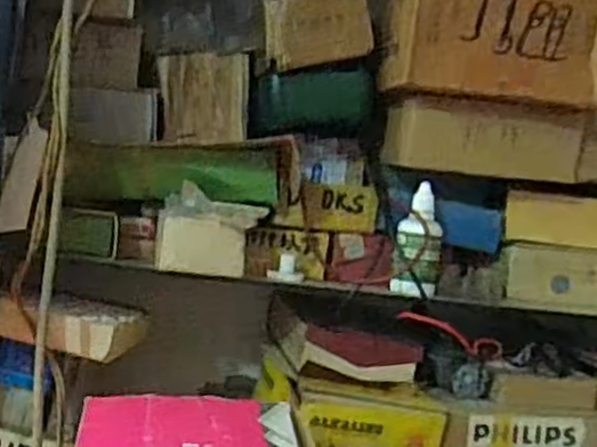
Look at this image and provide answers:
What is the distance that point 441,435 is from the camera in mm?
680

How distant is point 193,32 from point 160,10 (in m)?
0.034

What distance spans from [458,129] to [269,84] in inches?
6.26

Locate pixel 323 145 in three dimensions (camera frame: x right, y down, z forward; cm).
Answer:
(1.7, -7.2, 74.2)

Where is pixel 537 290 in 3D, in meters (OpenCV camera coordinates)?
(0.198, 0.059, 0.717)

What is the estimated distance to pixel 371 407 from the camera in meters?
0.667

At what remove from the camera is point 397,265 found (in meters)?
0.668

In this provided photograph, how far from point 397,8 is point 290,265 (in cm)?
22.4

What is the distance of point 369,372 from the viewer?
687mm

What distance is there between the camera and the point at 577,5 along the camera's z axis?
2.124 feet

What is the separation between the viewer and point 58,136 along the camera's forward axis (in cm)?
52.4

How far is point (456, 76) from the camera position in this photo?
63.5 centimetres

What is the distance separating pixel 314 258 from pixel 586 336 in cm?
29.6

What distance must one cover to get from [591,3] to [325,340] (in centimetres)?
33.4

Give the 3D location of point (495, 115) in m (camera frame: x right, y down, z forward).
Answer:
(0.154, -0.086, 0.678)

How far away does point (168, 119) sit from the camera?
2.219ft

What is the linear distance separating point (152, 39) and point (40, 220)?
0.222 m

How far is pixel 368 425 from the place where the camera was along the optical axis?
657mm
